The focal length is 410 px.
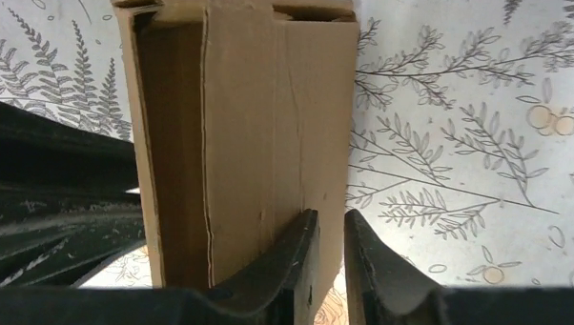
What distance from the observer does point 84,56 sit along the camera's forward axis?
234 mm

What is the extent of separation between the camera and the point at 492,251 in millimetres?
180

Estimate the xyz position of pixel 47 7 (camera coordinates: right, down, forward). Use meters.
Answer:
(-0.126, -0.082, 0.233)

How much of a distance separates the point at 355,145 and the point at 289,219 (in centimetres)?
6.3

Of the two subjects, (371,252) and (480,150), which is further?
(480,150)

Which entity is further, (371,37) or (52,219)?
(371,37)

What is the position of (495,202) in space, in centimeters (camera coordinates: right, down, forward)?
(9.2, 1.8, 17.3)

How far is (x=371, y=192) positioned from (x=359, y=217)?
6.6 centimetres

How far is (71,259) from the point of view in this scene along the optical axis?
0.16 metres

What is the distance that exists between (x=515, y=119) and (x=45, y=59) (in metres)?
0.25

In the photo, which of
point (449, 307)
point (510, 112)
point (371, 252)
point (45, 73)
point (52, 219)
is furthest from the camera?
point (45, 73)

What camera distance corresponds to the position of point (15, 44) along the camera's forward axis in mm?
251

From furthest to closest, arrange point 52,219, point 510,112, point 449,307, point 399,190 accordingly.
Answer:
point 399,190 → point 510,112 → point 52,219 → point 449,307

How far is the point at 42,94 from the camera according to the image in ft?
0.84

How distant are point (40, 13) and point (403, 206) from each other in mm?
217

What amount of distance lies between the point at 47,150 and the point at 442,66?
0.15m

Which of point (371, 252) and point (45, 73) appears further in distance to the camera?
point (45, 73)

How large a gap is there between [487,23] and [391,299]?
0.427 feet

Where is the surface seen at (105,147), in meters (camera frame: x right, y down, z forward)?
(-0.067, -0.006, 0.163)

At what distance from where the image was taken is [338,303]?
0.22 meters

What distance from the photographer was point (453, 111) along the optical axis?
16.8 cm

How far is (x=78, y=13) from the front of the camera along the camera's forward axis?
0.744ft

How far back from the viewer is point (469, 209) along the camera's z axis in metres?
0.18
